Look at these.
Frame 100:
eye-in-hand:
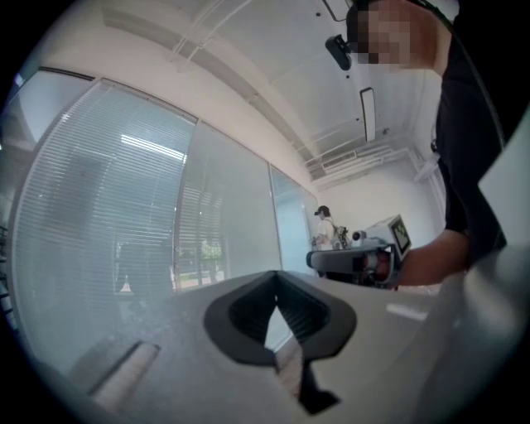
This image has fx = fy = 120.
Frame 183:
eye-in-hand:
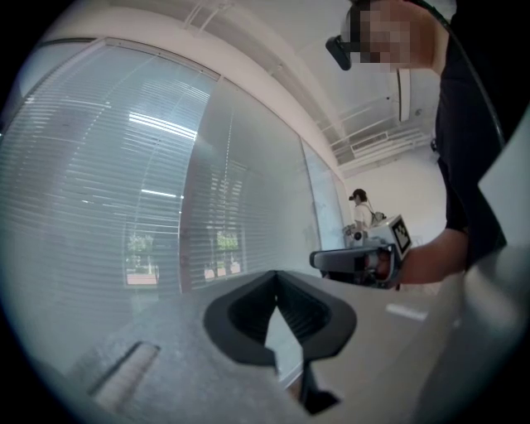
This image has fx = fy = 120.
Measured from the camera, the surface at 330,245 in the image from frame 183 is 117cm away.
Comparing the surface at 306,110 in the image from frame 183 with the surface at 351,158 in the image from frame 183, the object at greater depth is the surface at 351,158 in the image from frame 183.
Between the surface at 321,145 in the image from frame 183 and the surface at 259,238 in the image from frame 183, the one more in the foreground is the surface at 259,238 in the image from frame 183.
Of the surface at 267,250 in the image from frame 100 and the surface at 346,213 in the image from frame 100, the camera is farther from the surface at 346,213 in the image from frame 100.
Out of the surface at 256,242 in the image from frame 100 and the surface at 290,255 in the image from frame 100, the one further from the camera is the surface at 290,255 in the image from frame 100.
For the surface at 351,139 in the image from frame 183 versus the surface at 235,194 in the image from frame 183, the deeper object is the surface at 351,139 in the image from frame 183.
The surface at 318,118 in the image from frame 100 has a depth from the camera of 202cm.
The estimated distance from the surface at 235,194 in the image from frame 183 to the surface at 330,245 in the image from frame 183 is 108cm.
